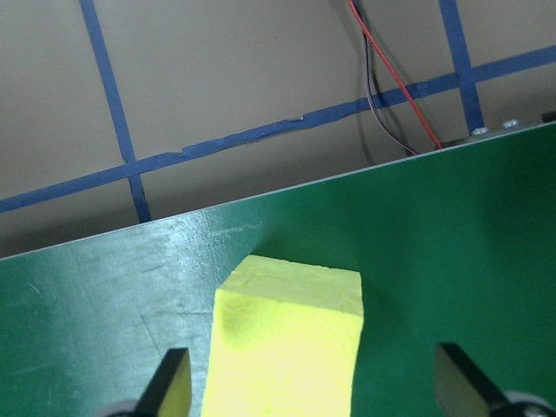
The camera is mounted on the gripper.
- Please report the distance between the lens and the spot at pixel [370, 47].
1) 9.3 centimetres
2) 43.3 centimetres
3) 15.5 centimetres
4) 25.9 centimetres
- 4)
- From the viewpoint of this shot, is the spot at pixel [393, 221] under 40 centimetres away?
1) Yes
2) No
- 1)
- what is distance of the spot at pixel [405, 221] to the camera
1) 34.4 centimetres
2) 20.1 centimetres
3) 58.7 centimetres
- 2)
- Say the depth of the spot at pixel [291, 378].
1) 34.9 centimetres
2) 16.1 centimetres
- 2)
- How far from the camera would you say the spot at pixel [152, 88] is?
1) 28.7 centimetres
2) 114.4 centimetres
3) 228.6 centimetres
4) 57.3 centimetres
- 1)
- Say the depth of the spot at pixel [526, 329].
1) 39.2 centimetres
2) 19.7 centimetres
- 2)
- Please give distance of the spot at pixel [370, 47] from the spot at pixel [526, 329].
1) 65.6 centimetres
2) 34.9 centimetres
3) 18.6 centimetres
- 3)
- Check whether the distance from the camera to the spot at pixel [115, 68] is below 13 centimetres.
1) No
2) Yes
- 1)
